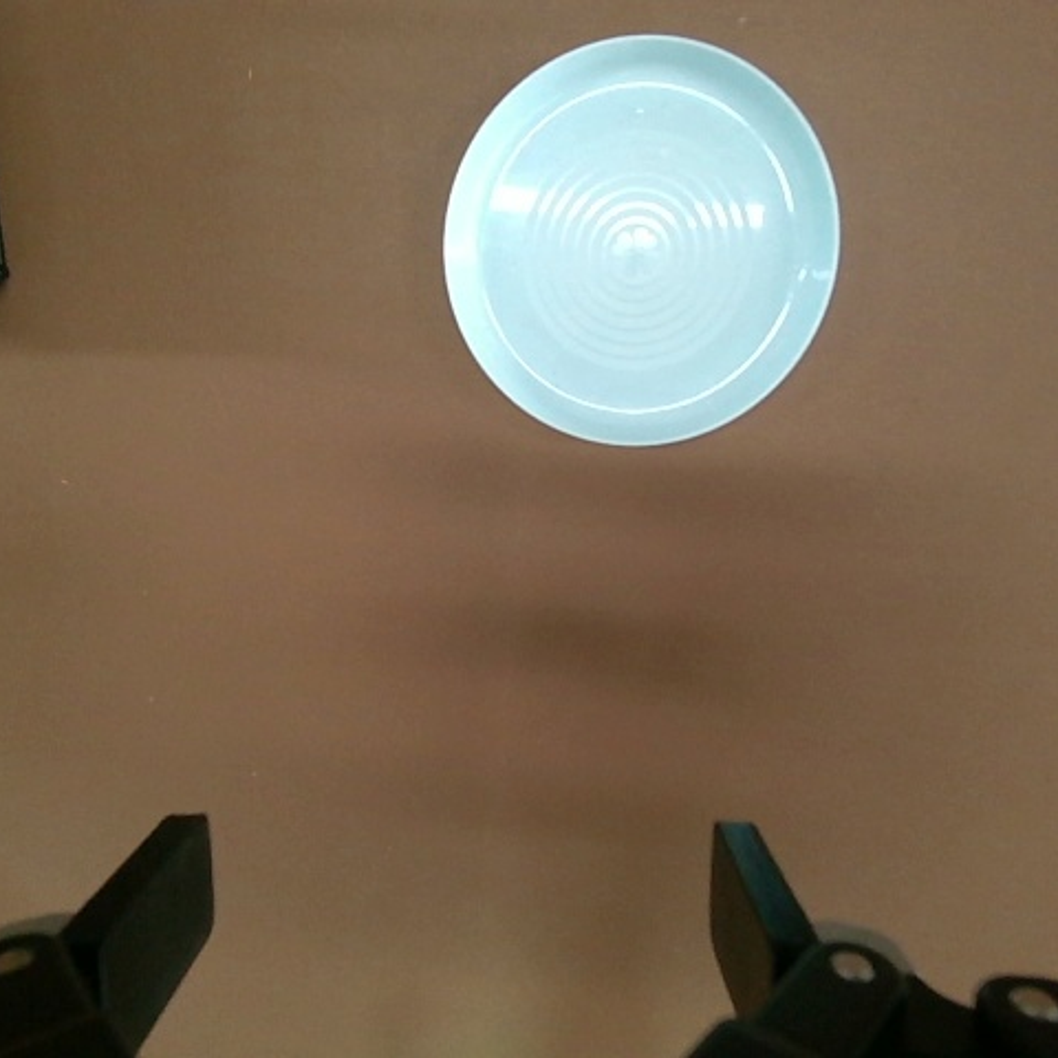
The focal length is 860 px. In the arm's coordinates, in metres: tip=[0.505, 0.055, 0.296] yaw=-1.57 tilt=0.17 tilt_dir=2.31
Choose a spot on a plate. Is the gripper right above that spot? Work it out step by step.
Plate: pixel (640, 241)
Going straight down, the gripper lands at: (571, 515)
Error right in the image ≈ 0.033 m
Error up in the image ≈ 0.138 m
Image right, in the arm's axes = (cos(yaw), sin(yaw)) = (cos(-1.57), sin(-1.57)) = (0.001, -1.000)
Image up, in the arm's axes = (-sin(yaw), cos(yaw)) = (1.000, 0.001)
Move = error right × image right + error up × image up = 0.033 × (0.001, -1.000) + 0.138 × (1.000, 0.001) = (0.138, -0.033) m
New position = tip + move = (0.505, 0.055) + (0.138, -0.033) = (0.643, 0.022) m
Length of the move = √(0.138² + (-0.033)²) = 0.142 m
Lined up (within 0.02 m)? 0.142 ≥ 0.02, so no
